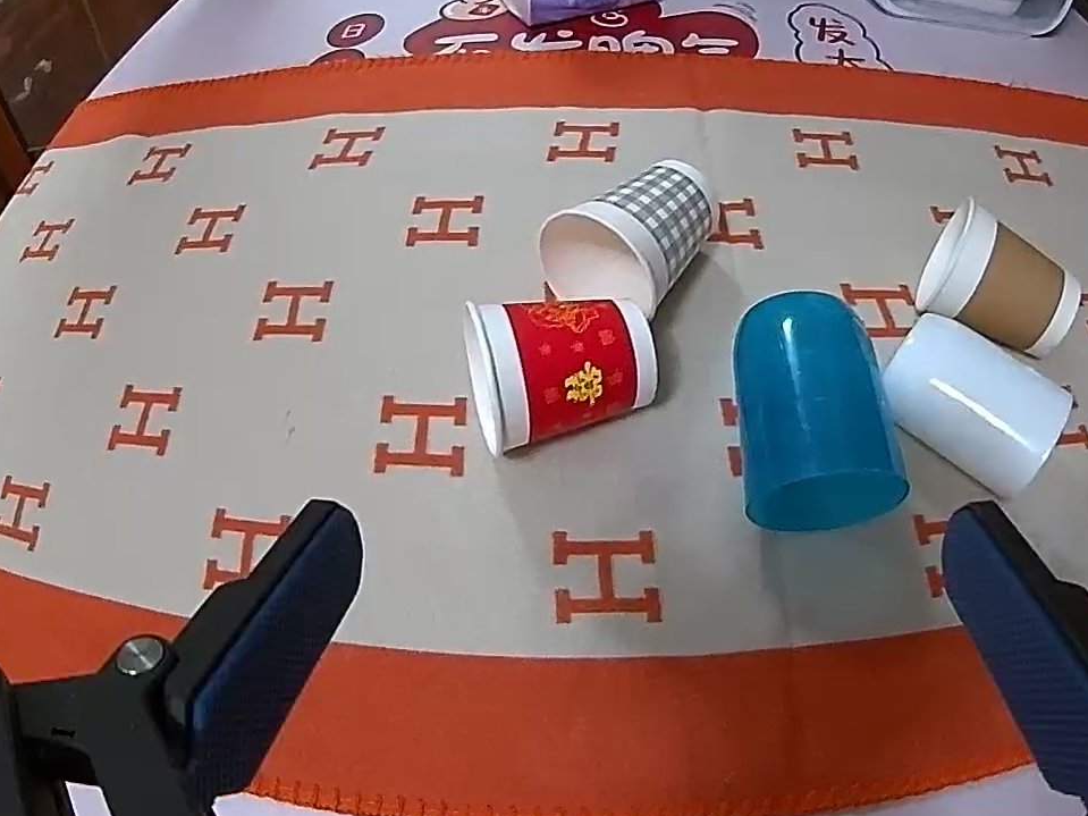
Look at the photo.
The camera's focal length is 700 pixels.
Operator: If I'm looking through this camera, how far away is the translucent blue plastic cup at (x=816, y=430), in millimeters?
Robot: It's 288 millimeters away.
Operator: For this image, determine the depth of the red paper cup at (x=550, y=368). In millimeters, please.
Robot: Somewhere near 298 millimeters.
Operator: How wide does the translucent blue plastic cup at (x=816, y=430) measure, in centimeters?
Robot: roughly 7 centimeters
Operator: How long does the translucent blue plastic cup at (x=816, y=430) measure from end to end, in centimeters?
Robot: close to 11 centimeters
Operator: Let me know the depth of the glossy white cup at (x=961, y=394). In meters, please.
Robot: Approximately 0.31 meters.
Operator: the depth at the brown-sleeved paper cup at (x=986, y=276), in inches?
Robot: It's about 14 inches away.
